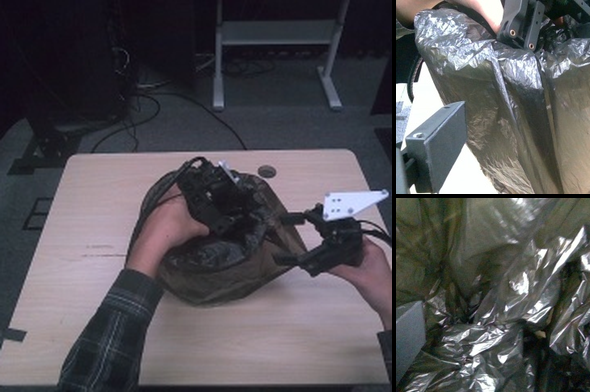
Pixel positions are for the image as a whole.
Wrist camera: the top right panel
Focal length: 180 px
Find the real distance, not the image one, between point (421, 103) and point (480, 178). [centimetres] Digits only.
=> 23.7
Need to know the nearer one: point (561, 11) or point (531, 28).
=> point (531, 28)
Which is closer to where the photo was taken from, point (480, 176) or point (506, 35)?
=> point (506, 35)
